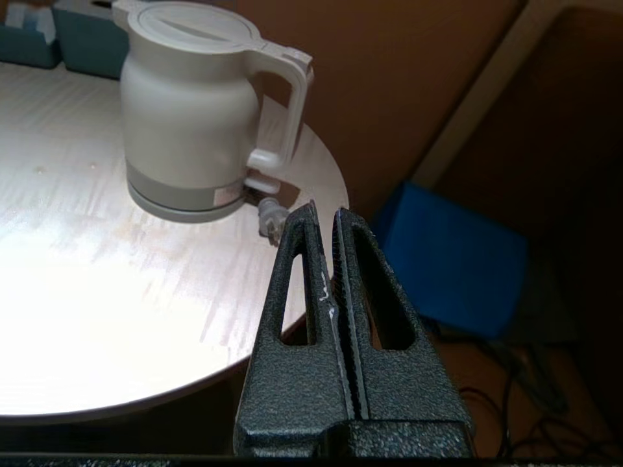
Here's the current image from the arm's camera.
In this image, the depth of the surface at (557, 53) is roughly 683 mm.
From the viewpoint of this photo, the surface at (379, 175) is 933 mm away.
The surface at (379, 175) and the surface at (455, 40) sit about 309 mm from each other.
